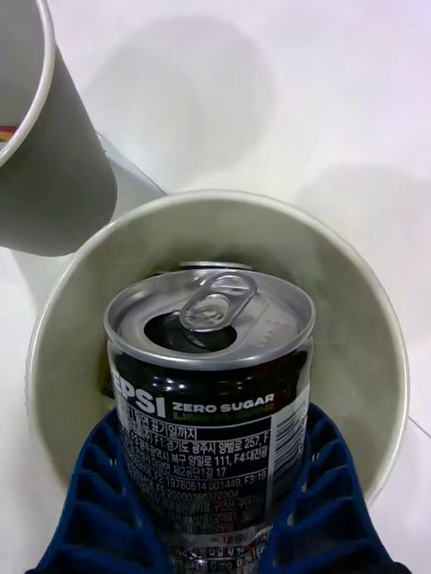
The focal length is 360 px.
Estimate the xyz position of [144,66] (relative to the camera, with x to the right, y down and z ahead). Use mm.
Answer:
(-89, -295, 461)

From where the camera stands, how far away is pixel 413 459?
380mm

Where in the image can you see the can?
(210, 378)

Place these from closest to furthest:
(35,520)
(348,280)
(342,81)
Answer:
(348,280) → (35,520) → (342,81)

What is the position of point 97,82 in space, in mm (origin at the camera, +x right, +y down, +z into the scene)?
(-151, -273, 461)

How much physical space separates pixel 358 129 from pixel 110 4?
373 mm

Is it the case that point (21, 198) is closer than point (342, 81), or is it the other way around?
point (21, 198)

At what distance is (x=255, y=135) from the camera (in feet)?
1.44

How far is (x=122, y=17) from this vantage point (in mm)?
471

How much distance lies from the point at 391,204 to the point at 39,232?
38.8 cm

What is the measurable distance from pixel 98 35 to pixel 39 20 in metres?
0.30

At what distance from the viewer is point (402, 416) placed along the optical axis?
0.19 meters

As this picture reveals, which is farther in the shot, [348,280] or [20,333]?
[20,333]

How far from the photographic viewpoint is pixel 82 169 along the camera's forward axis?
1.020 ft

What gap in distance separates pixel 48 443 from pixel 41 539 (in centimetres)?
30.5

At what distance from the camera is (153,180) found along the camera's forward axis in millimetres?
442

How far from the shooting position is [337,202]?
0.42 metres

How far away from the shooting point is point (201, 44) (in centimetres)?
46.1
